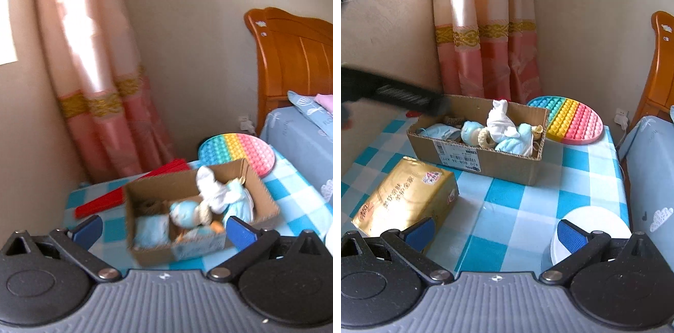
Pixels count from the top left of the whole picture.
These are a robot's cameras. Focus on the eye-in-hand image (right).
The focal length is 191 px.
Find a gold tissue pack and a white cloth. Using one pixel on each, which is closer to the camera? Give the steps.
Gold tissue pack: pixel (406, 195), depth ≈ 21.8 cm
White cloth: pixel (499, 120), depth ≈ 30.7 cm
Comparison: 21.8 < 30.7
Closer to the camera: gold tissue pack
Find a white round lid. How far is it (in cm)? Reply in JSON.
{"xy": [593, 225], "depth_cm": 17.8}
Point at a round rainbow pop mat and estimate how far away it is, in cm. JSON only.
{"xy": [572, 120], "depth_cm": 40.9}
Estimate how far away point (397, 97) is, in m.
0.107
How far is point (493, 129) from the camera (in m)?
0.310
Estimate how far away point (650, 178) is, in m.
0.605
